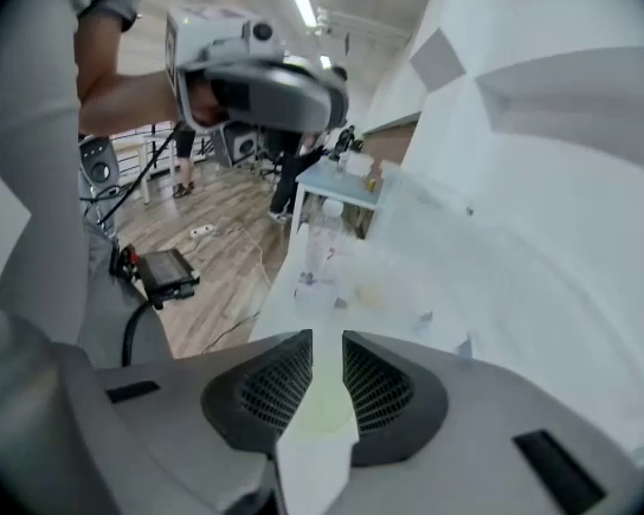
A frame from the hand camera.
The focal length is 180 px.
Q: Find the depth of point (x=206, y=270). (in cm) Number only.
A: 125.7
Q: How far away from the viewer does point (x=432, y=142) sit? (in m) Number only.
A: 0.580
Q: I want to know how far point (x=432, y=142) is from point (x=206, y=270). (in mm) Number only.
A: 1620
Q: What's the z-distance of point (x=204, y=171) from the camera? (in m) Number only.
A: 2.920
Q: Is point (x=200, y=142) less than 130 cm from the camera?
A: No.
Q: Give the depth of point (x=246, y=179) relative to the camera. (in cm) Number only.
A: 296.1
